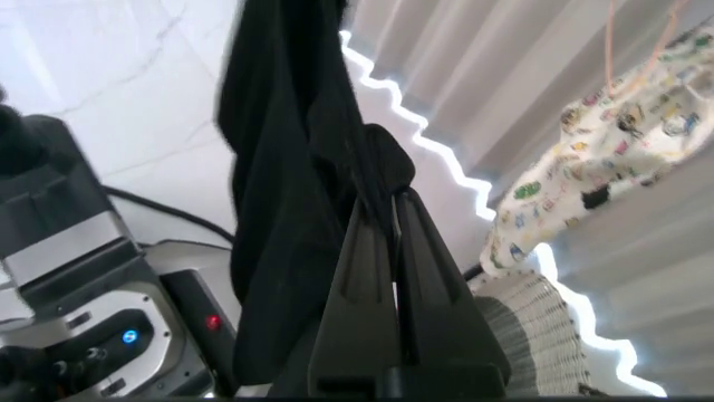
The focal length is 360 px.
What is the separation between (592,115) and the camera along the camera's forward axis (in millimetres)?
654

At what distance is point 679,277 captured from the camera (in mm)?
1066

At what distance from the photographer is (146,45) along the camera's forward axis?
1.403 meters

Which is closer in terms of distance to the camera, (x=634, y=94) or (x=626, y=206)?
(x=634, y=94)

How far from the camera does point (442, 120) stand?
1482mm

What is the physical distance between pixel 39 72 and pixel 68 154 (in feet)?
3.219

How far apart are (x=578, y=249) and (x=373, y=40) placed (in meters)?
1.170

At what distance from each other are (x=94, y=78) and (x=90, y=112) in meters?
0.154

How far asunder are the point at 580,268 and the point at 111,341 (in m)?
1.411

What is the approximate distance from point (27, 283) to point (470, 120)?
1.355 metres

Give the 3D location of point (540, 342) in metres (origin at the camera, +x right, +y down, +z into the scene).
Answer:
(0.452, 0.344, 0.867)

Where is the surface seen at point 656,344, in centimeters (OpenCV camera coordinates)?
(102.3, 49.0, 120.5)

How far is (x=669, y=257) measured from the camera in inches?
41.85

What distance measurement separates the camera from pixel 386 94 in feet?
5.421

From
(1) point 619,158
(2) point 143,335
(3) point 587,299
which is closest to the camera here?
(1) point 619,158

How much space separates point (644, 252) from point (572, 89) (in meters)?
0.552

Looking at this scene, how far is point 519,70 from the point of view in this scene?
1191 mm

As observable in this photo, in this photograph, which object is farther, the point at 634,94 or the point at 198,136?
the point at 198,136

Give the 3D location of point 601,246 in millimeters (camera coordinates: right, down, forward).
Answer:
(834, 158, 1204)

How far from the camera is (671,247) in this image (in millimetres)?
1050

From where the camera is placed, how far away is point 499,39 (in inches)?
46.98

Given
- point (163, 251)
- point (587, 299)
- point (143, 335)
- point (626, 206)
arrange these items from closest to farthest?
point (143, 335)
point (163, 251)
point (626, 206)
point (587, 299)
